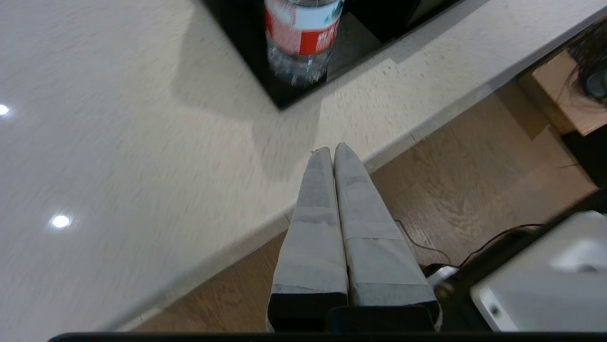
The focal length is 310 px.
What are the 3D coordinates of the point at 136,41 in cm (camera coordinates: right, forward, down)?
(-18.5, 33.3, -14.5)

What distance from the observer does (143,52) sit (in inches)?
13.05

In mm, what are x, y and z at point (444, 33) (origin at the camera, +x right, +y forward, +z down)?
(165, 369, -170)

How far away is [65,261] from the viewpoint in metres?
0.285

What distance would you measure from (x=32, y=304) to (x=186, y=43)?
291mm

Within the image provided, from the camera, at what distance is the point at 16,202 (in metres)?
0.291

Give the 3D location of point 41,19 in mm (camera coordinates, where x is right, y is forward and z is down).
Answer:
(-284, 328, -167)

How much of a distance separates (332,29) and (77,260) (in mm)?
310

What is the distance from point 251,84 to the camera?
334 mm

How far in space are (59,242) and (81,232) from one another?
0.020 m

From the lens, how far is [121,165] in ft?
1.004

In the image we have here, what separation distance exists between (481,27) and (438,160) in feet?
3.111

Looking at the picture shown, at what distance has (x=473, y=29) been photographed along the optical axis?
375mm

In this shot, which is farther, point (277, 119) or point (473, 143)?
point (473, 143)

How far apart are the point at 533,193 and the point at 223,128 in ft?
4.563

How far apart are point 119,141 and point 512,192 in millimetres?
1402

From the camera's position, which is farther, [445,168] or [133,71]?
[445,168]

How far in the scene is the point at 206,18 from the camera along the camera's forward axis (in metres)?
0.345

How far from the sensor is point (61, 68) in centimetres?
32.0

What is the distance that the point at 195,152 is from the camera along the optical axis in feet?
1.033
